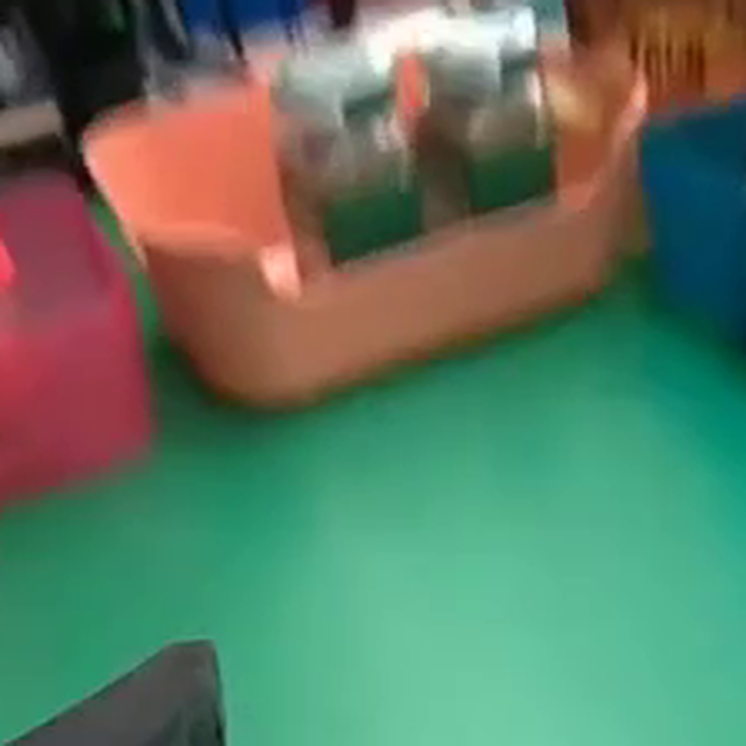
Prompt: With respect to the image's vertical axis, is the orange tray at (284, 338) displaced down or up from the green-lidded jar at (351, 188)?
Options: up | down
Response: down

Prompt: is a 9 cm opening between the fingers too small for the green-lidded jar at (351, 188)?
Options: No | Yes
Response: No

